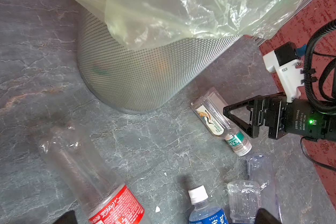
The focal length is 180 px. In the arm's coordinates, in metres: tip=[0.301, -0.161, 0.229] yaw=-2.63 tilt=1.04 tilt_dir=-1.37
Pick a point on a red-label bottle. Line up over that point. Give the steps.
Red-label bottle: pixel (115, 216)
Where the gripper would land: (102, 222)
Error right in the image ≈ 0.014 m
Error up in the image ≈ 0.007 m
Image right, in the arm's axes = (cos(yaw), sin(yaw)) = (cos(-2.63), sin(-2.63)) = (-0.872, -0.490)
Image up, in the arm's axes = (-sin(yaw), cos(yaw)) = (0.490, -0.872)
Move = error right · image right + error up · image up = 0.014 · (-0.872, -0.490) + 0.007 · (0.490, -0.872) = (-0.009, -0.013) m
Goal = tip + move = (0.301, -0.161) + (-0.009, -0.013) = (0.292, -0.174) m
Length of the move = √((-0.009)² + (-0.013)²) = 0.016 m
Lined up already (within 0.02 m)? 0.016 < 0.02, so yes
